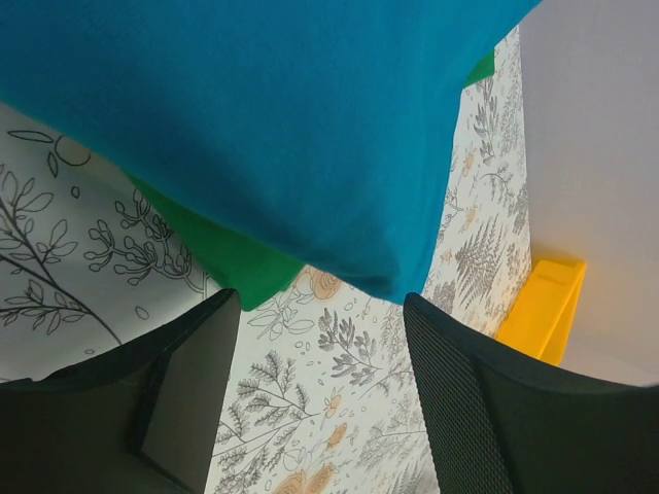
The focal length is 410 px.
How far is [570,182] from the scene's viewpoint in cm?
46.1

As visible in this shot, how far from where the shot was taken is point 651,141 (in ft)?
1.18

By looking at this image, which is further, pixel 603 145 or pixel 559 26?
pixel 603 145

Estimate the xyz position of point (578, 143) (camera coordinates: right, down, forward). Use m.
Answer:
(0.262, -0.109, 0.407)

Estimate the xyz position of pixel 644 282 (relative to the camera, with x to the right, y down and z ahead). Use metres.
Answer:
(0.451, 0.044, 0.557)

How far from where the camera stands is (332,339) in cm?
24.1

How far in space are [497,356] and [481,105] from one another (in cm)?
25.3

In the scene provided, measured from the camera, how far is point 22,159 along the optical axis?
10.0 cm

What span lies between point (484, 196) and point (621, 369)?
0.75 meters

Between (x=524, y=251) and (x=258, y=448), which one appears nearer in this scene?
(x=258, y=448)

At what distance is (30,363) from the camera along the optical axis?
4.62 inches

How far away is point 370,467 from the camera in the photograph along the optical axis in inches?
14.59

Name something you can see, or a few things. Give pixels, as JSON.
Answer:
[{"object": "teal shirt", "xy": [257, 113]}]

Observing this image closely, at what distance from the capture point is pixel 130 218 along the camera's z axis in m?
0.12

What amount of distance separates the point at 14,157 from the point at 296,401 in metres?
0.19

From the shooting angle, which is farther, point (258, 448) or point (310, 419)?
point (310, 419)

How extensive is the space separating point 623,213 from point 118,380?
0.55 meters

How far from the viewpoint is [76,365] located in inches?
3.13
